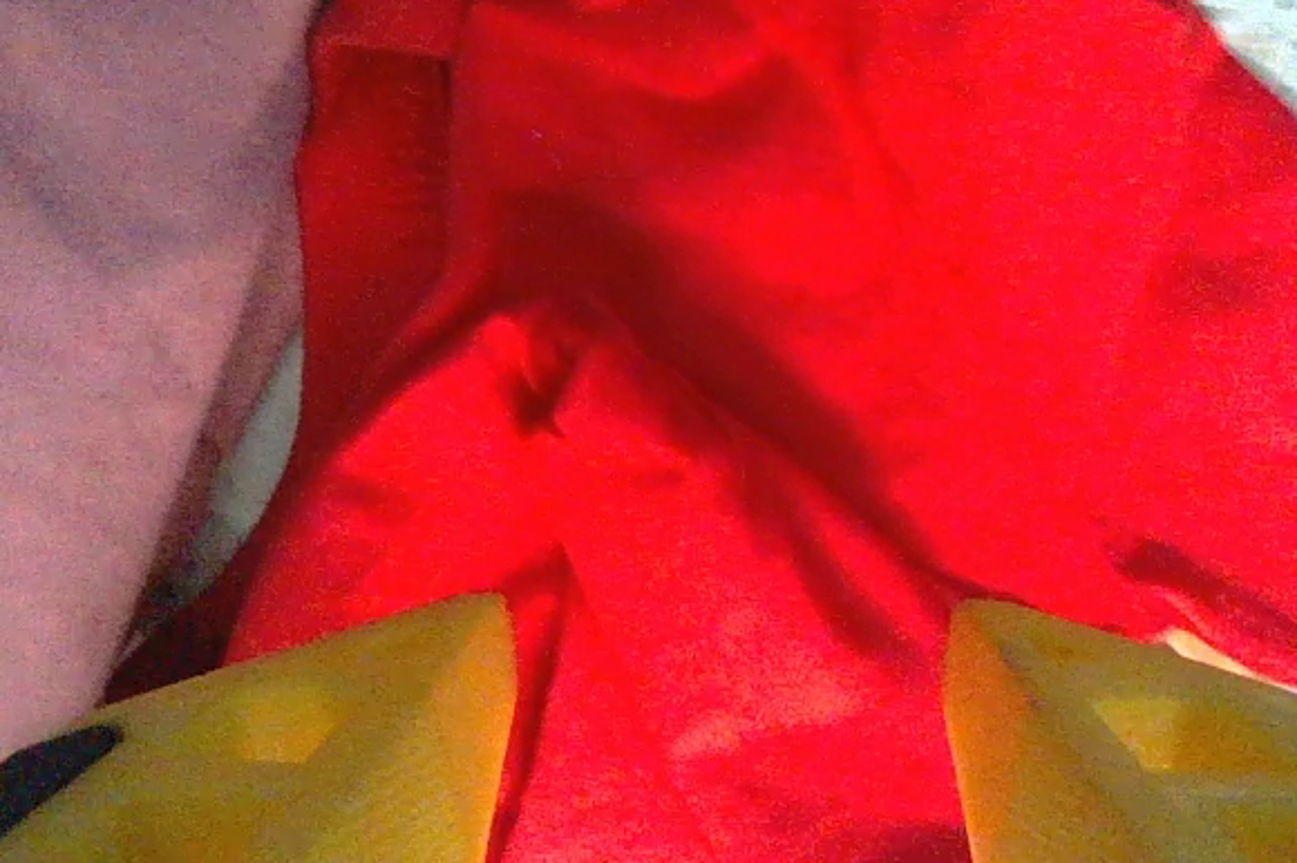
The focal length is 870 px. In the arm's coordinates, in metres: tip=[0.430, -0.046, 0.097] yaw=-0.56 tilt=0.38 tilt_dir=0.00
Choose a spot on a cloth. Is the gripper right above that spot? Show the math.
Cloth: at (817, 258)
Where the gripper would land: (621, 443)
Error right in the image ≈ 0.039 m
Error up in the image ≈ 0.027 m
Image right, in the arm's axes = (cos(yaw), sin(yaw)) = (cos(-0.56), sin(-0.56)) = (0.847, -0.531)
Image up, in the arm's axes = (-sin(yaw), cos(yaw)) = (0.531, 0.847)
Move = error right * image right + error up * image up = 0.039 * (0.847, -0.531) + 0.027 * (0.531, 0.847) = (0.047, 0.002) m
Goal = tip + move = (0.430, -0.046) + (0.047, 0.002) = (0.477, -0.044) m
Length of the move = sqrt(0.047^2 + 0.002^2) = 0.047 m
Lined up (within 0.02 m)? 0.047 >= 0.02, so no
